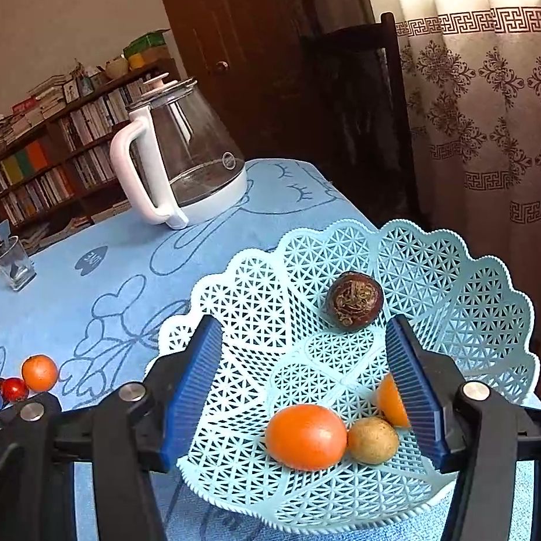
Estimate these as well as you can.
Starting at the middle of the photo, does the path to the dark fruit @ column 354, row 300 head towards or away from the right border? Return JSON.
Answer:
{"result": "towards"}
Were the photo printed and hung upside down on a wall, which of the tan fruit @ column 373, row 441 or the dark fruit @ column 354, row 300 would be seen nearer the floor? Return JSON.
Answer:
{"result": "the dark fruit"}
